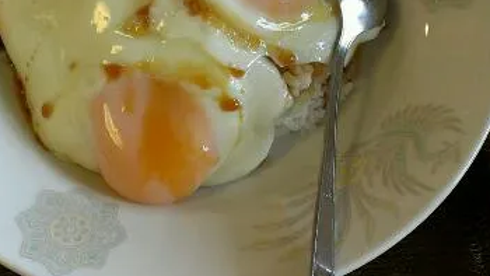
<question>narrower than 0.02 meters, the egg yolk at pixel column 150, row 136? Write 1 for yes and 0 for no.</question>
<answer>0</answer>
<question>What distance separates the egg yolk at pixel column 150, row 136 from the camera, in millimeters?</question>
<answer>417 millimeters.</answer>
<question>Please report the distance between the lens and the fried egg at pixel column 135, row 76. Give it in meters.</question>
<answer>0.424 meters.</answer>
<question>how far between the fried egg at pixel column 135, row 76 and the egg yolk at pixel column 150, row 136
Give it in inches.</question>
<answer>0.8 inches.</answer>
